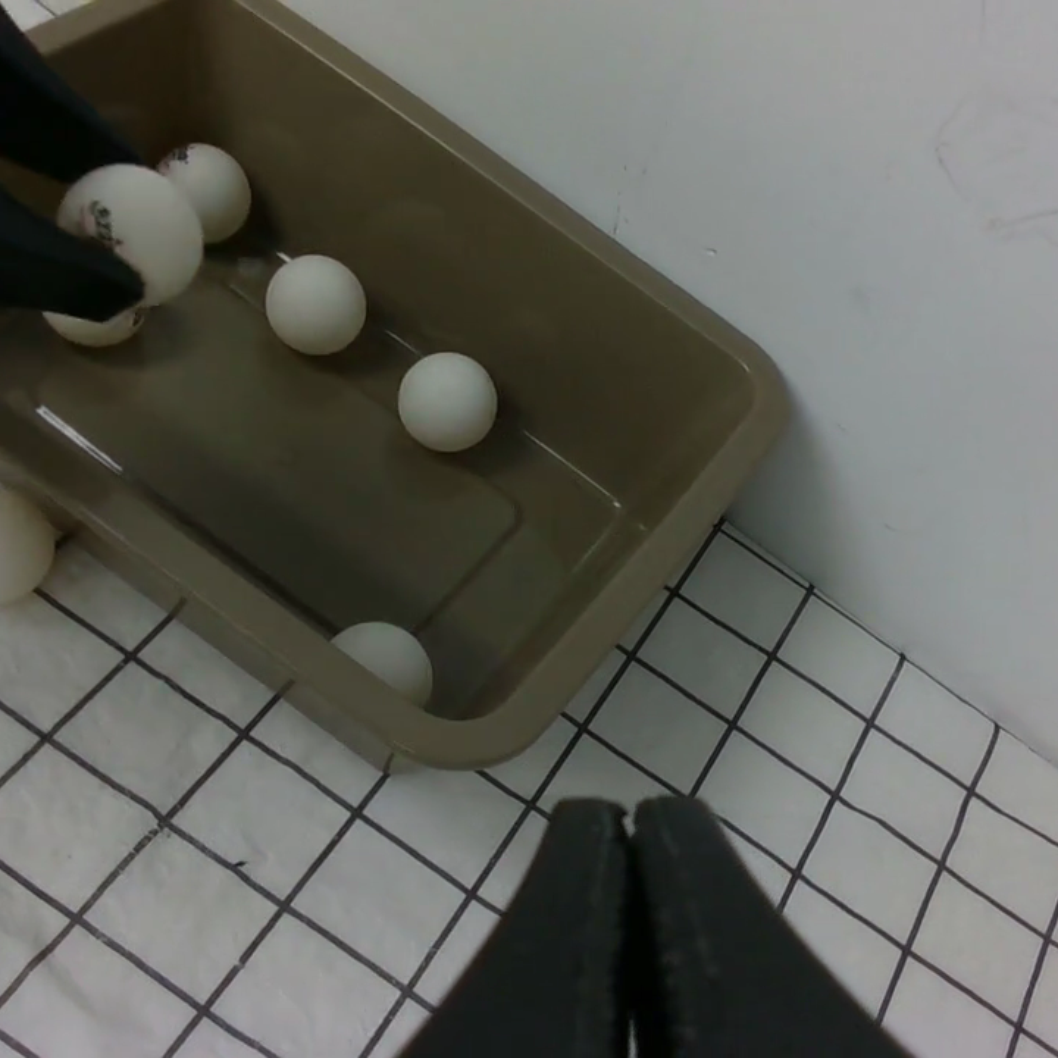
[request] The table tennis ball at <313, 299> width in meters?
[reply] ~0.040 m.
